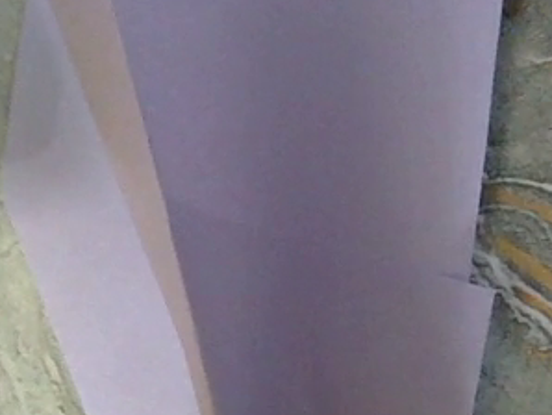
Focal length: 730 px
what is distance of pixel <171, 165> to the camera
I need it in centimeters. 11.4
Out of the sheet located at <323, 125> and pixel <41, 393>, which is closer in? sheet located at <323, 125>
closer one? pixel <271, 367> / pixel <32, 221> pixel <271, 367>
